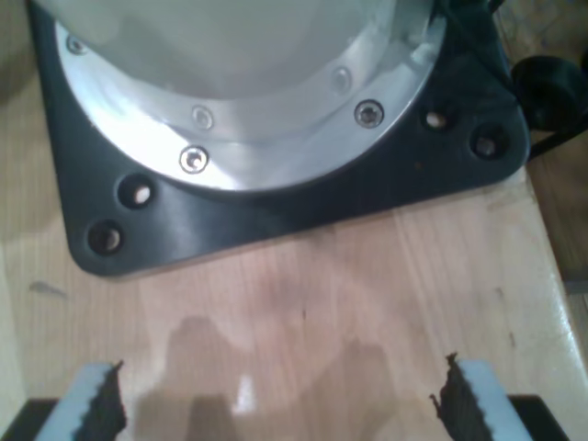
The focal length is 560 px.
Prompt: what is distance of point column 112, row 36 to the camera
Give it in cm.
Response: 11.4 cm.

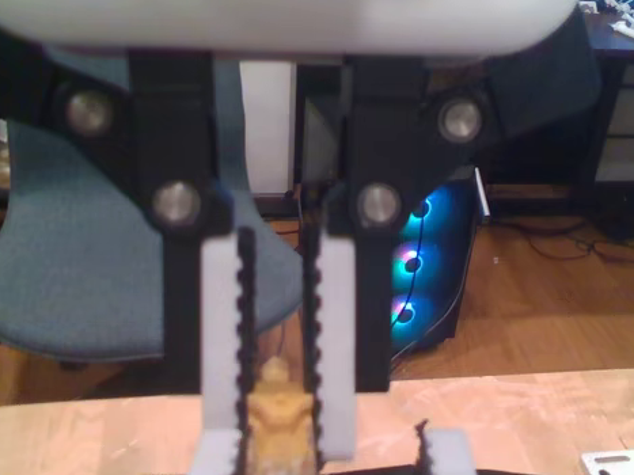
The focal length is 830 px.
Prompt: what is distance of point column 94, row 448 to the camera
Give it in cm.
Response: 66.6 cm.

